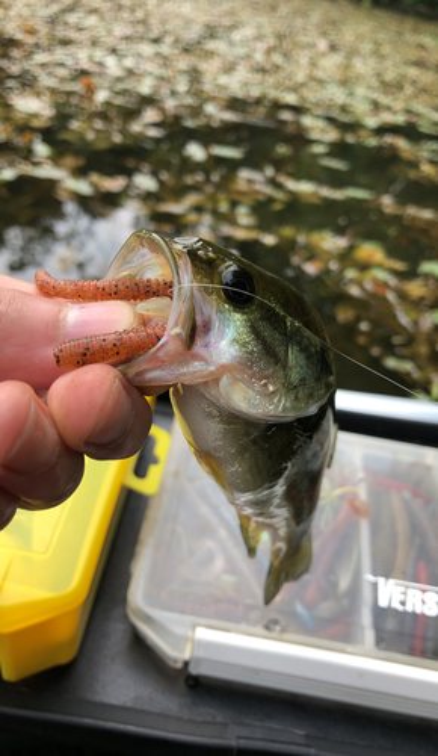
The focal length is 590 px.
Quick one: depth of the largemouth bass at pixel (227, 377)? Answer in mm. Approximately 132 mm.
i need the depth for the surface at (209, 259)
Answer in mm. Close to 127 mm.
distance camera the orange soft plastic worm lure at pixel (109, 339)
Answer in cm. Approximately 11.8 cm.
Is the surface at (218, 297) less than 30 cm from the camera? Yep
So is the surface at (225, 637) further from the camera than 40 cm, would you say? Nope
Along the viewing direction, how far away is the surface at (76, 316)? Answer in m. Around 0.135 m.
